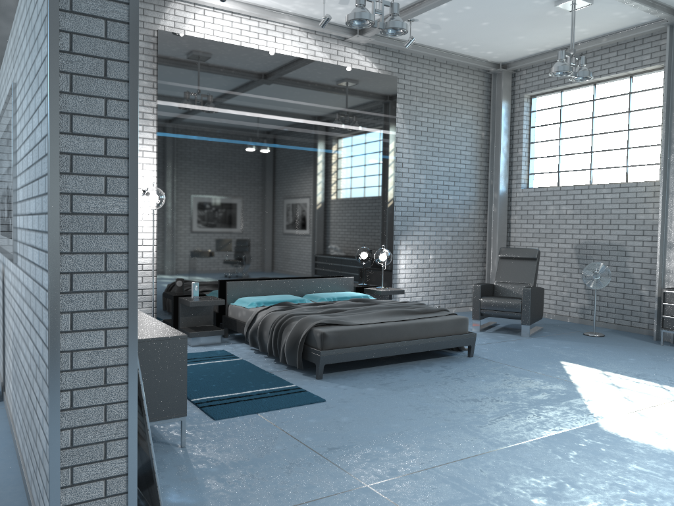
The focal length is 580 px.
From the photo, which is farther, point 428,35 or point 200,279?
point 428,35

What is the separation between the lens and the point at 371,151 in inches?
322

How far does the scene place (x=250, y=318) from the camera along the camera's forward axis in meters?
6.24

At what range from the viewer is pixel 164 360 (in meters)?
3.41

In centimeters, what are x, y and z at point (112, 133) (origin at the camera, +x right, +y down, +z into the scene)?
(-84, -45, 218)

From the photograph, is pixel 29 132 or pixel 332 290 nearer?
pixel 29 132

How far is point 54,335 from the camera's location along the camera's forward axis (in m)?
2.10

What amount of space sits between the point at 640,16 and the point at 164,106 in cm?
585

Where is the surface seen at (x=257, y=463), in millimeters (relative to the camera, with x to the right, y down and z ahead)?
(-452, 1188, 3297)

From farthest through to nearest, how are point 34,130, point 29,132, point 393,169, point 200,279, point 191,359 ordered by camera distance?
point 393,169, point 200,279, point 191,359, point 29,132, point 34,130

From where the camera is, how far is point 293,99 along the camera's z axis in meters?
7.47

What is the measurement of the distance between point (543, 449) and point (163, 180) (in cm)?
487

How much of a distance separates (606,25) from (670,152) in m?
1.84

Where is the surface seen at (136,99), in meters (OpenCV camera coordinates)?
(-0.76, -0.58, 2.22)

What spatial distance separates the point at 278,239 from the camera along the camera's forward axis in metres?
7.44

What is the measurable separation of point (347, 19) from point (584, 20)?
12.8ft

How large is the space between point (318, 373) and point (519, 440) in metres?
1.92

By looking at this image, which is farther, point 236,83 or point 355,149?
point 355,149

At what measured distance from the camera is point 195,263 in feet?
22.5

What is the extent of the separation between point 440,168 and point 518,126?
1539mm

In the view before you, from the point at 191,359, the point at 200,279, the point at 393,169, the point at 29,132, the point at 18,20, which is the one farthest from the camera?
the point at 393,169

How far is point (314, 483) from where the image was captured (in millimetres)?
3049

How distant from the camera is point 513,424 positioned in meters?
4.04
